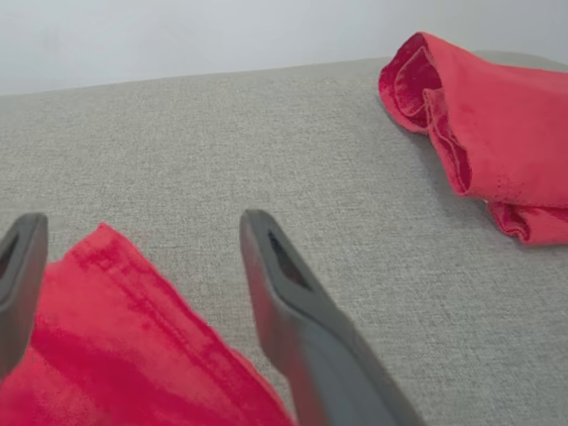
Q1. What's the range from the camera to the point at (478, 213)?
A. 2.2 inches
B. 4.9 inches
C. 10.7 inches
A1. C. 10.7 inches

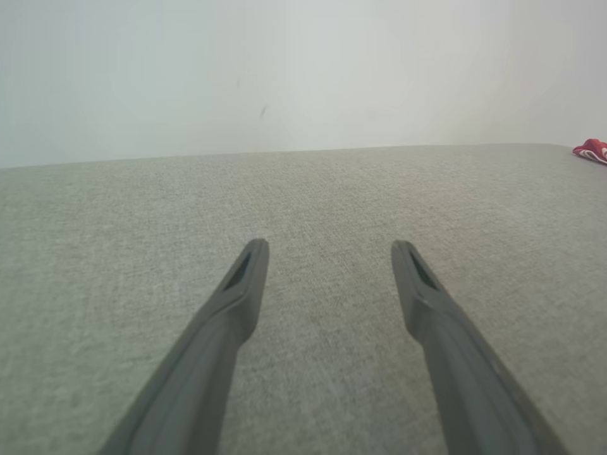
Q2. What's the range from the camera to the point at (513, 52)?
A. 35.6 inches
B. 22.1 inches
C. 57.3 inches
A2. B. 22.1 inches

